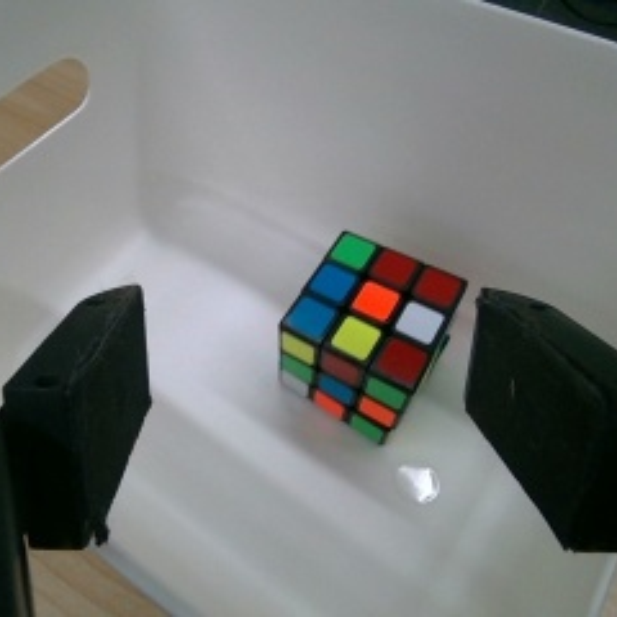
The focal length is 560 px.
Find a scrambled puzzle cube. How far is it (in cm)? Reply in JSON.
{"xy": [366, 325], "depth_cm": 21.3}
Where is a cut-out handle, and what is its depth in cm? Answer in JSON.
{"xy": [14, 122], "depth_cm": 38.7}
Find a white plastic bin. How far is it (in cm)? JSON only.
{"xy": [577, 170], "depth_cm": 18.9}
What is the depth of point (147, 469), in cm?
24.9
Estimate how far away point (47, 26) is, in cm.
22.0
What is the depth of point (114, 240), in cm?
30.6
